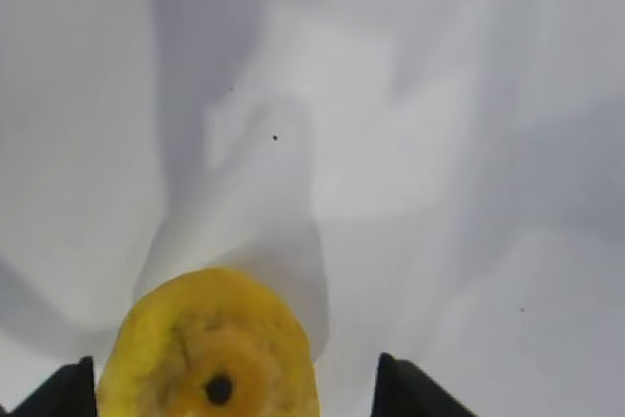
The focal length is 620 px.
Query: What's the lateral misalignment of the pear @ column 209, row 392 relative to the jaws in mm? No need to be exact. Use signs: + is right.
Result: -5
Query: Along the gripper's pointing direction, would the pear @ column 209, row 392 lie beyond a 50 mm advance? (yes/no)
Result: No.
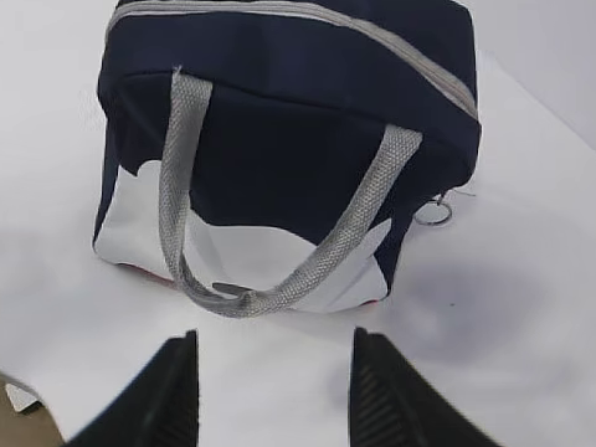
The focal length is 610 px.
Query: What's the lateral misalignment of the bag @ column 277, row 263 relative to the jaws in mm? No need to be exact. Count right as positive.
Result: 7
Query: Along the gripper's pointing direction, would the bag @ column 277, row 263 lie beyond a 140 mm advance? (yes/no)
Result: Yes.
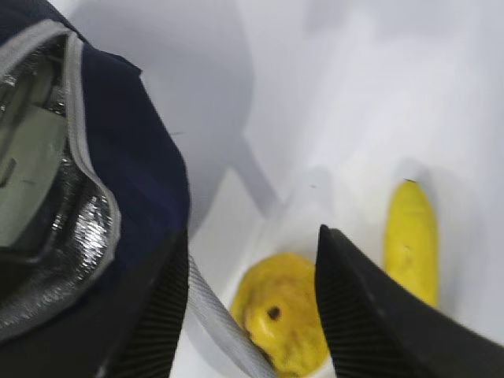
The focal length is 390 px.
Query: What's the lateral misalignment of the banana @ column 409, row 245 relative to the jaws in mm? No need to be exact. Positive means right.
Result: 92
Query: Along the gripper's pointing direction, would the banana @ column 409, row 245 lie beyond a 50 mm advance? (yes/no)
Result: Yes.
